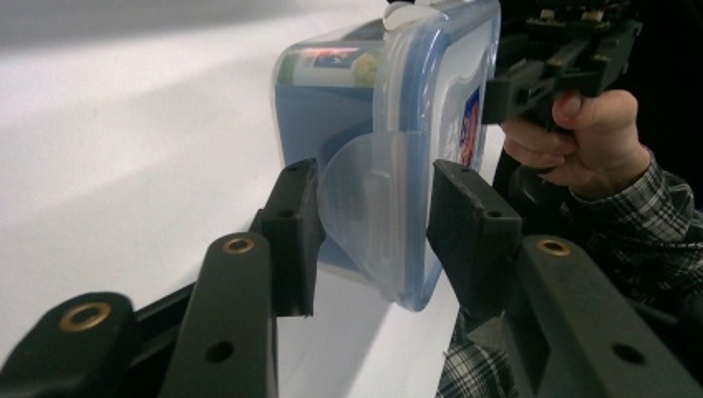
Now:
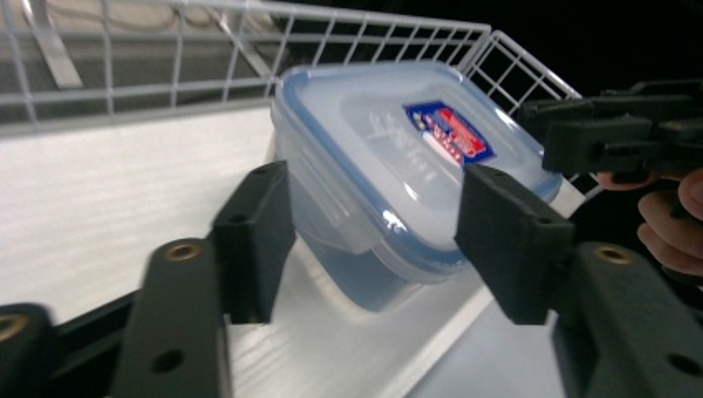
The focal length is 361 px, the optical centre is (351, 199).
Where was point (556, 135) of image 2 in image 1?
moved
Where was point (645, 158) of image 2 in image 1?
moved
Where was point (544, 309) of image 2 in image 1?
on the gripper
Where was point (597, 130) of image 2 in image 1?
moved
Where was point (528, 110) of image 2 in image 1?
moved
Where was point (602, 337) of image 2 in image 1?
on the gripper
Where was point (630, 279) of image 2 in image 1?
on the gripper
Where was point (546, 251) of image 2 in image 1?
on the gripper
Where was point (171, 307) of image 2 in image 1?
on the gripper
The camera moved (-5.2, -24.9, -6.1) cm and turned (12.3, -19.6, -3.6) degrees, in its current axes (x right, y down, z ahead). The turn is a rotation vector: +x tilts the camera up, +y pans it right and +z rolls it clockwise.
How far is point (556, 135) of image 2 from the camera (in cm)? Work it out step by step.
Match in image 1: it moved, so can't triangulate
Depth by eye ≈ 15.7 cm
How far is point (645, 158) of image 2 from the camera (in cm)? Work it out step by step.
Match in image 1: it moved, so can't triangulate
Depth by eye ≈ 15.4 cm
